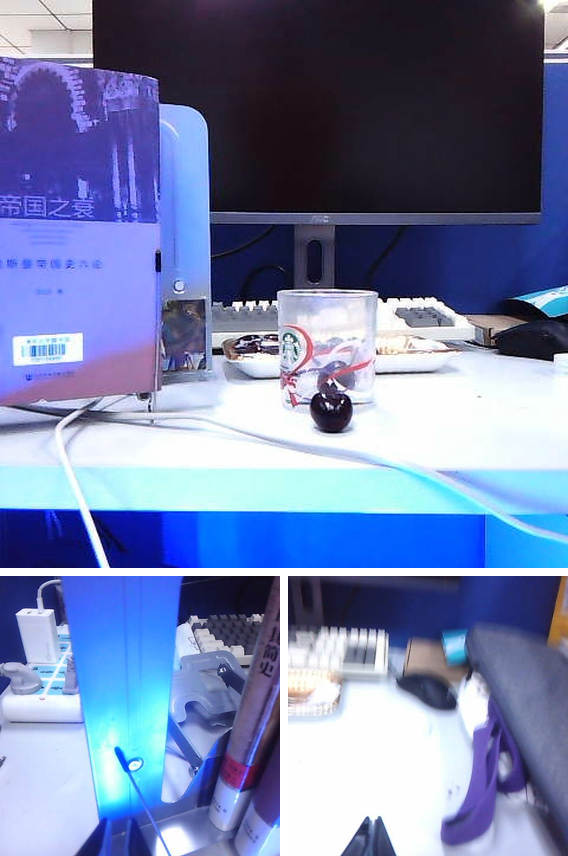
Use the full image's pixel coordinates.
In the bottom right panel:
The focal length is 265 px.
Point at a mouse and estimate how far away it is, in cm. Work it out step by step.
Pixel: (428, 689)
Endpoints: (408, 674), (456, 705)
Span in the image = √((456 − 408)² + (705 − 674)²) = 57 px
True span ≈ 10.1 cm
Distance from the camera = focal length × true span / span in the image = 265 × 10.1 / 57 = 47.0 cm
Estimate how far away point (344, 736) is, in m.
0.359
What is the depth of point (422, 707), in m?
0.440
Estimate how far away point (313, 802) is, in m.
0.266
